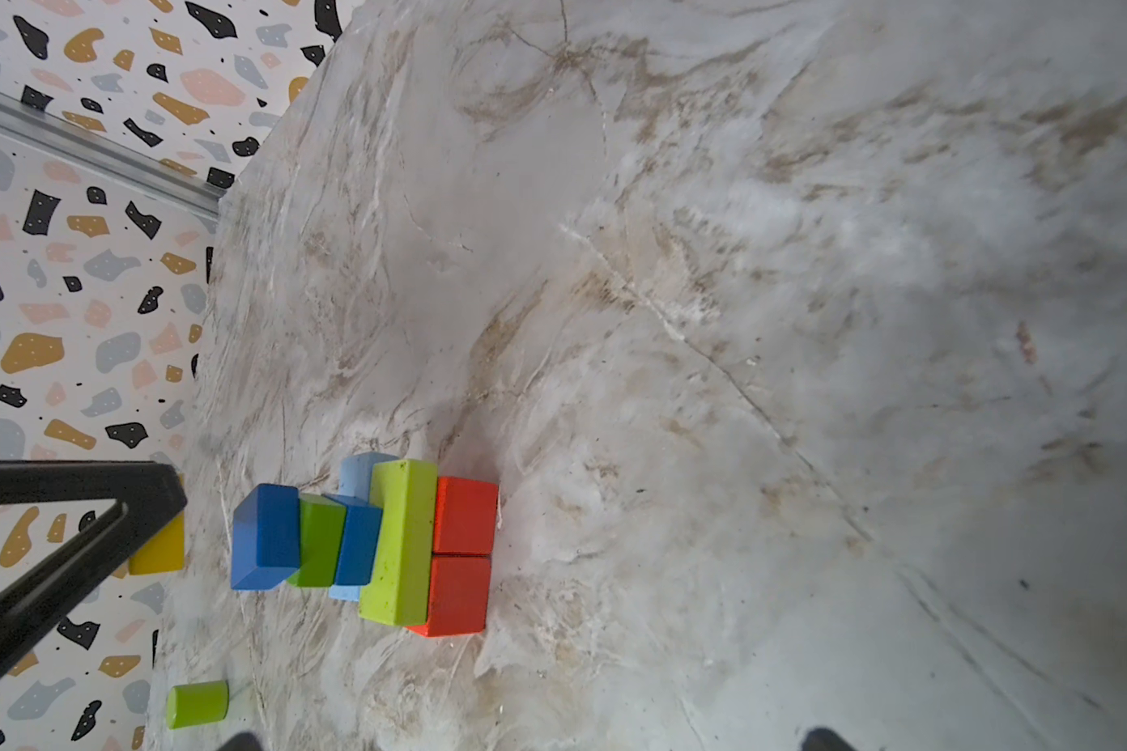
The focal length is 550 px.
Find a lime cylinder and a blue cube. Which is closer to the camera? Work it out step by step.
Lime cylinder: pixel (197, 701), depth ≈ 43.3 cm
Blue cube: pixel (266, 539), depth ≈ 19.3 cm
Depths: 19.3 < 43.3
Closer: blue cube
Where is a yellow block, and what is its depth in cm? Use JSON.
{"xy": [407, 478], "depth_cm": 21.4}
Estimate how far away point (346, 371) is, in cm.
37.3
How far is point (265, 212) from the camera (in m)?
0.578
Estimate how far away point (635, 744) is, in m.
0.175
